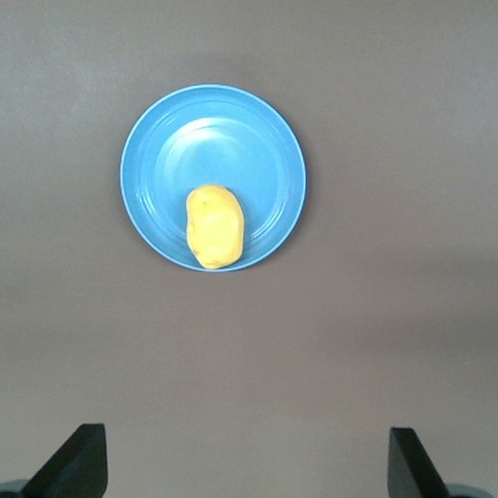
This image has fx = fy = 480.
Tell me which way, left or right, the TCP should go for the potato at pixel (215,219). Left.
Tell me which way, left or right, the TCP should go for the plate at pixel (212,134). Left.
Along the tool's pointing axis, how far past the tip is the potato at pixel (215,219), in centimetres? 34.0 cm.
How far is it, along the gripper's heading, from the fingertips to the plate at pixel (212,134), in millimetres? 383 mm.
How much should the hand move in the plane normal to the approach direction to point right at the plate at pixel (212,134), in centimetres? 6.3 cm left, 15.5 cm up.
